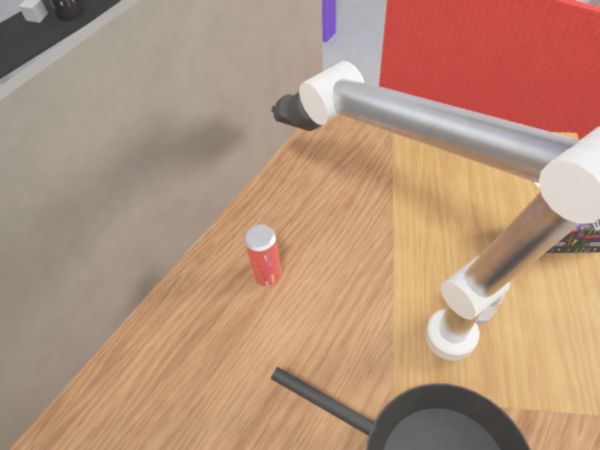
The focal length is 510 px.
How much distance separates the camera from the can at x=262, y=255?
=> 85.1 centimetres
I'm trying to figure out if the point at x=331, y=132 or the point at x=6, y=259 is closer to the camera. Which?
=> the point at x=6, y=259
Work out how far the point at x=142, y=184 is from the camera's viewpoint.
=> 79.8 centimetres
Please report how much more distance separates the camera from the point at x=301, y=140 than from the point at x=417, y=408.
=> 35.8 centimetres
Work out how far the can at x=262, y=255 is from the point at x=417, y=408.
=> 34.6 centimetres
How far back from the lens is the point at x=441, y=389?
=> 78.6 centimetres
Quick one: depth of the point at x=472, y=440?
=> 77.4 centimetres
